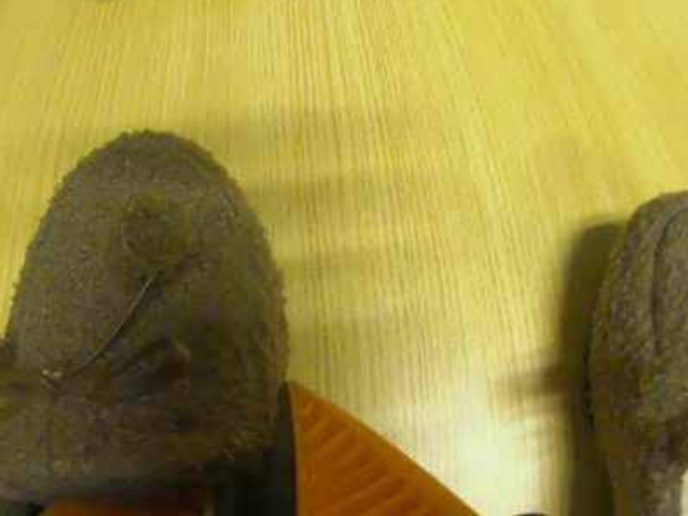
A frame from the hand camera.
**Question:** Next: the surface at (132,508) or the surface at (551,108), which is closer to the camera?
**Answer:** The surface at (132,508)

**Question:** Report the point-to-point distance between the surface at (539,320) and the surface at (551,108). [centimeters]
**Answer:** 12.1cm

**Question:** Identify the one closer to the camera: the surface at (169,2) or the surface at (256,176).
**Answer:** The surface at (256,176)

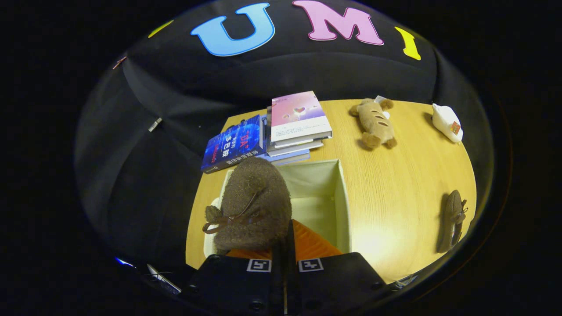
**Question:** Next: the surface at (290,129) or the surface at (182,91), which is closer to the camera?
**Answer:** The surface at (290,129)

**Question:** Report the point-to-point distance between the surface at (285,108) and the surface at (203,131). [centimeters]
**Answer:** 65.9cm

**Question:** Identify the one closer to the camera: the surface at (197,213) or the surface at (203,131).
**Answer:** The surface at (197,213)

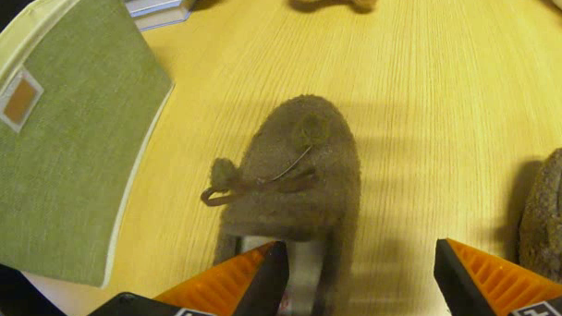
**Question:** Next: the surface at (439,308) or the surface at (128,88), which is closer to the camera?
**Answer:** The surface at (439,308)

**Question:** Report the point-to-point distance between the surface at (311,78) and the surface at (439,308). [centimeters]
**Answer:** 25.1cm

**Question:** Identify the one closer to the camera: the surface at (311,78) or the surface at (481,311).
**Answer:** The surface at (481,311)

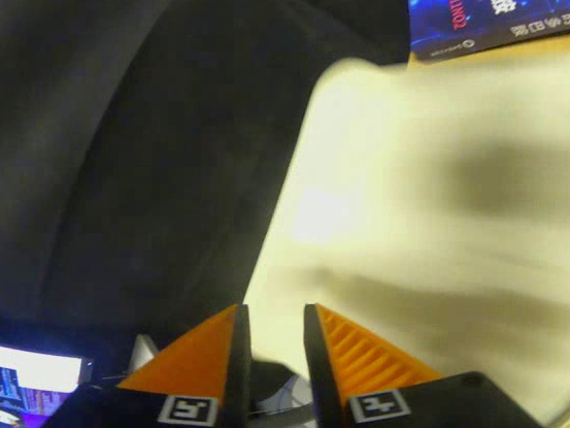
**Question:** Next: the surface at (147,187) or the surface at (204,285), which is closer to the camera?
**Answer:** The surface at (147,187)

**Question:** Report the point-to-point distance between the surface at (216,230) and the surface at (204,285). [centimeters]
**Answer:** 14.6cm

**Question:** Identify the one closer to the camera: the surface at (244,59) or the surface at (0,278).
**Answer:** The surface at (0,278)

